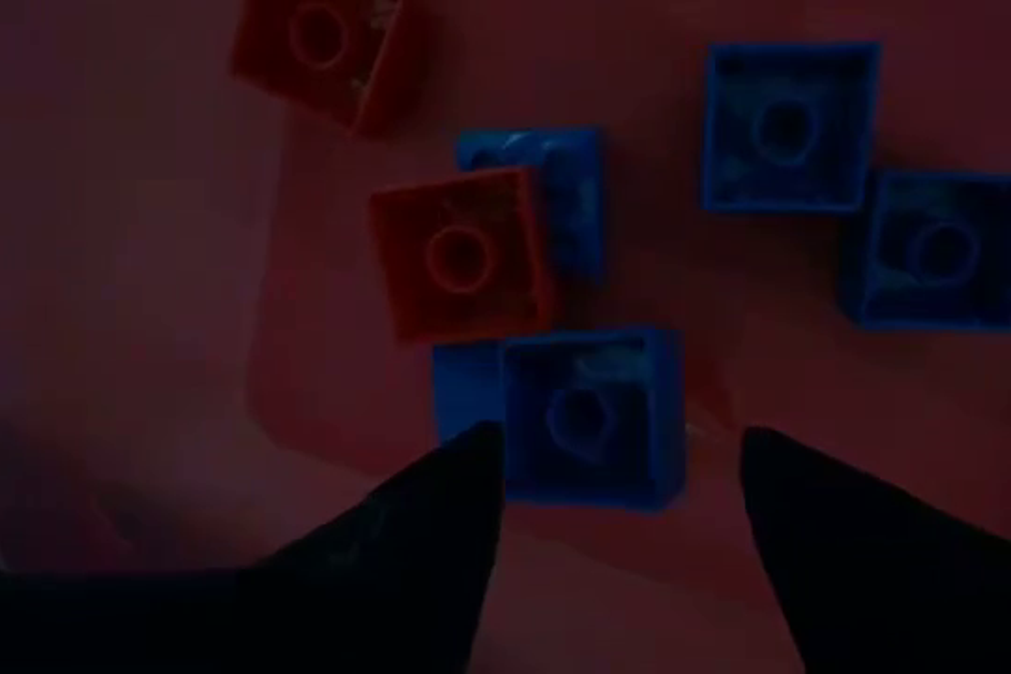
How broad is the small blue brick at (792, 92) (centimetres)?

3.1

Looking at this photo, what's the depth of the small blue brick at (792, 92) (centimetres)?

12.1

